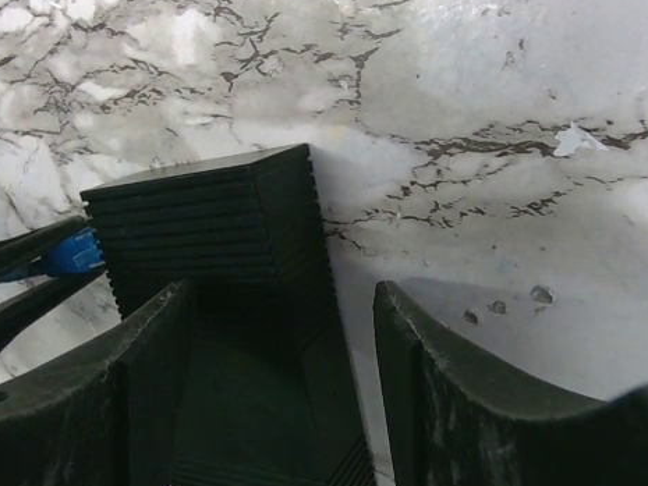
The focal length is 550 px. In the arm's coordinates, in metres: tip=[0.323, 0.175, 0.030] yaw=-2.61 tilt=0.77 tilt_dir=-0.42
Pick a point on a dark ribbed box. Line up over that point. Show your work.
Dark ribbed box: pixel (272, 474)
Spot straight below the gripper: (288, 292)
Gap right in the image ≈ -0.002 m
Gap up in the image ≈ -0.052 m
Image right, in the arm's axes = (cos(yaw), sin(yaw)) = (cos(-2.61), sin(-2.61)) = (-0.862, -0.507)
Image up, in the arm's axes = (-sin(yaw), cos(yaw)) = (0.507, -0.862)
Move = gap right × image right + gap up × image up = -0.002 × (-0.862, -0.507) + (-0.052) × (0.507, -0.862) = (-0.025, 0.046) m
Target = tip + move = (0.323, 0.175) + (-0.025, 0.046) = (0.298, 0.221) m
Length of the move = √((-0.025)² + 0.046²) = 0.052 m
Lined up to begin with (within 0.02 m)? 0.052 ≥ 0.02, so no
